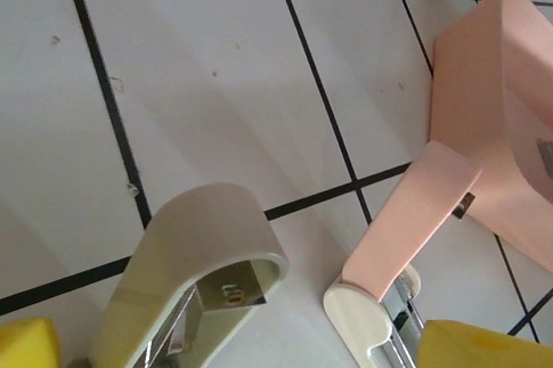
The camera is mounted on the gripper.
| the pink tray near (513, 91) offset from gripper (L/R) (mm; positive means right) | +192 |
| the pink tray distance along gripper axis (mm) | 236 |
